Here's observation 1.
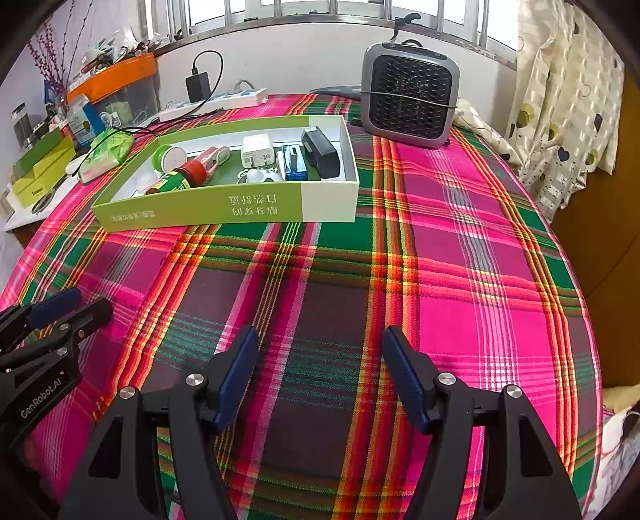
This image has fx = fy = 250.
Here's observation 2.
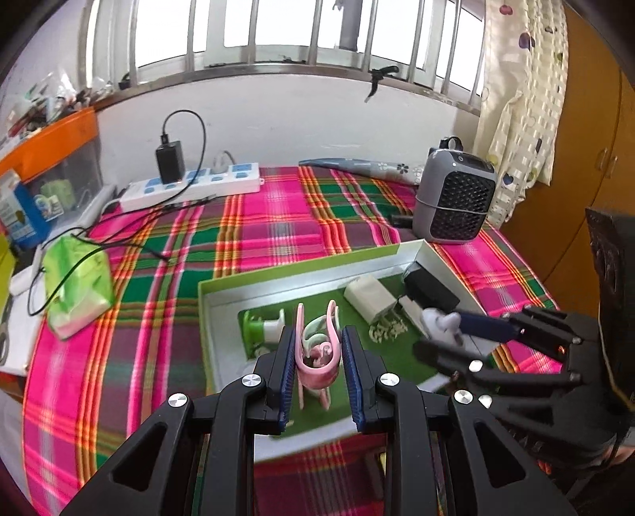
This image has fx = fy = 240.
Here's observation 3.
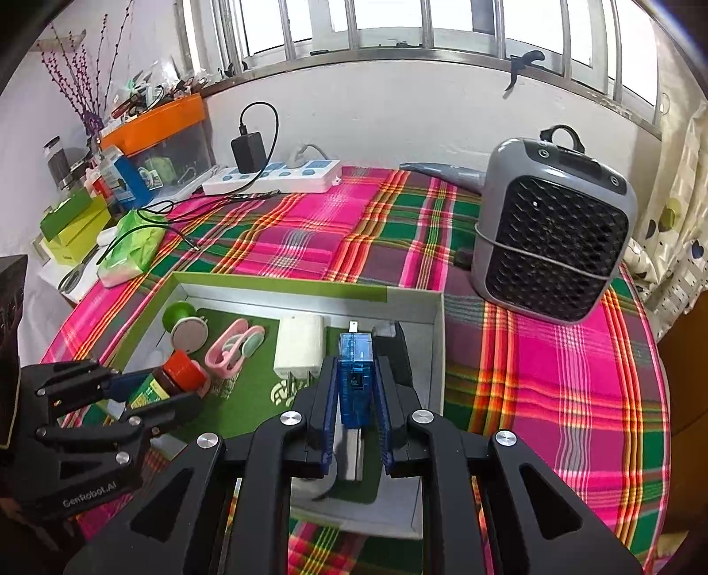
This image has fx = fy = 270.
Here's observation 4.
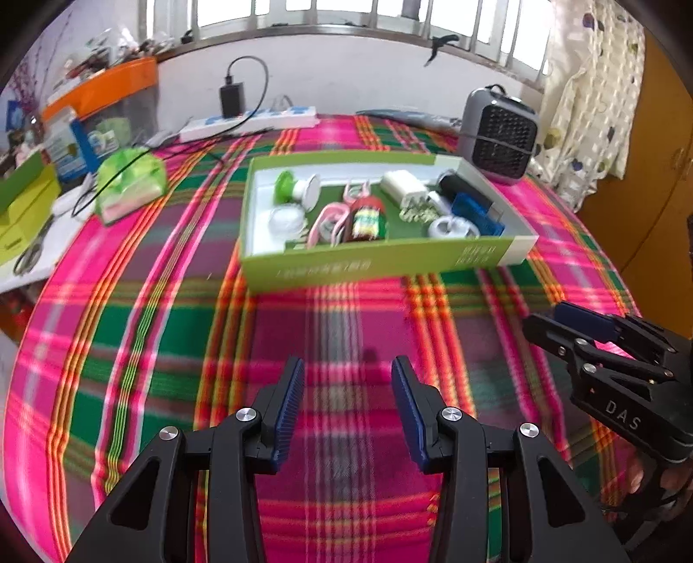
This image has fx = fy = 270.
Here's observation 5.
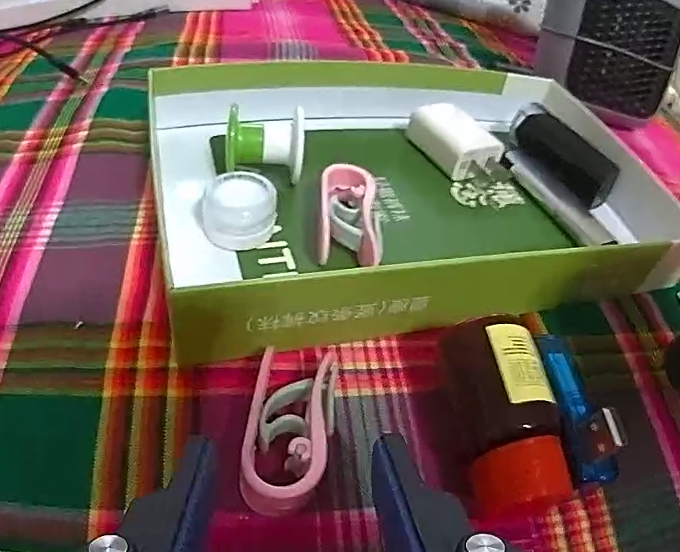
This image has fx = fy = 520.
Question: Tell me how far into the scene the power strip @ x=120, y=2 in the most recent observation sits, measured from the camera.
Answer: The power strip @ x=120, y=2 in the most recent observation is at a depth of 36.7 centimetres.

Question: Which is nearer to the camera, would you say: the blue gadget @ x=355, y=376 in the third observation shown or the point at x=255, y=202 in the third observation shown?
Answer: Of the blue gadget @ x=355, y=376 in the third observation shown and the point at x=255, y=202 in the third observation shown, the lower depth value goes to the blue gadget @ x=355, y=376 in the third observation shown.

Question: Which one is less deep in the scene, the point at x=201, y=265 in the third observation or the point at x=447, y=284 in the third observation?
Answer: The point at x=201, y=265 in the third observation and the point at x=447, y=284 in the third observation differ in depth, and the closer of them is the point at x=447, y=284 in the third observation.

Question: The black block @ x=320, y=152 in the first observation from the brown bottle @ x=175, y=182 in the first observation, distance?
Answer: The distance separating the black block @ x=320, y=152 in the first observation and the brown bottle @ x=175, y=182 in the first observation is roughly 12.4 centimetres.

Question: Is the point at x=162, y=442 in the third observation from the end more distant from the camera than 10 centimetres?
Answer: Yes

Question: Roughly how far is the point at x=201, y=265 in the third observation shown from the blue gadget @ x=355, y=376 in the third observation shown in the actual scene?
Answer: A string stretched from the point at x=201, y=265 in the third observation shown to the blue gadget @ x=355, y=376 in the third observation shown would measure 24.4 centimetres.

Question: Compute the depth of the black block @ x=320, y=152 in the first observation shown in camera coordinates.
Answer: The black block @ x=320, y=152 in the first observation shown has a depth from the camera of 19.3 centimetres.

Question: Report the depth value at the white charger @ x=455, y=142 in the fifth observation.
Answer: Relative to the camera, the white charger @ x=455, y=142 in the fifth observation sits at a depth of 23.7 centimetres.

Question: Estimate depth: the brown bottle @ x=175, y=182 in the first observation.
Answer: The distance from the camera to the brown bottle @ x=175, y=182 in the first observation is 16.7 centimetres.

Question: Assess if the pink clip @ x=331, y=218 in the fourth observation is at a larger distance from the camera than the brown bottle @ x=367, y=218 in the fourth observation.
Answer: Yes

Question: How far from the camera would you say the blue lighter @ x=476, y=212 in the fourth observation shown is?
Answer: The camera sees the blue lighter @ x=476, y=212 in the fourth observation shown at a depth of 20.7 centimetres.

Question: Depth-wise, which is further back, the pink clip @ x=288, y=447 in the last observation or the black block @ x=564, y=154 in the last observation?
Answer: Of the pink clip @ x=288, y=447 in the last observation and the black block @ x=564, y=154 in the last observation, the camera is farther from the black block.

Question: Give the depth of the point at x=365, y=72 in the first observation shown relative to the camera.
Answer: Seen from the camera, the point at x=365, y=72 in the first observation shown lies at a depth of 21.7 centimetres.

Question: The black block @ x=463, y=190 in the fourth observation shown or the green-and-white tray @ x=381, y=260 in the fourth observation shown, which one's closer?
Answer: Of the green-and-white tray @ x=381, y=260 in the fourth observation shown and the black block @ x=463, y=190 in the fourth observation shown, nearest the camera position is the green-and-white tray.

